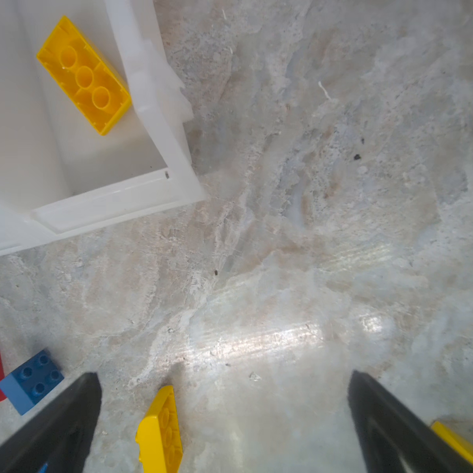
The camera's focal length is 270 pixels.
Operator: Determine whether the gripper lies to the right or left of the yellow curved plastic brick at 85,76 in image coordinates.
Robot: right
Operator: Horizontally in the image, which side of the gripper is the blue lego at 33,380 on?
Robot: left
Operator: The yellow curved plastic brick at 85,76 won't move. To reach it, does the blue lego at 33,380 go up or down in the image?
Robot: up
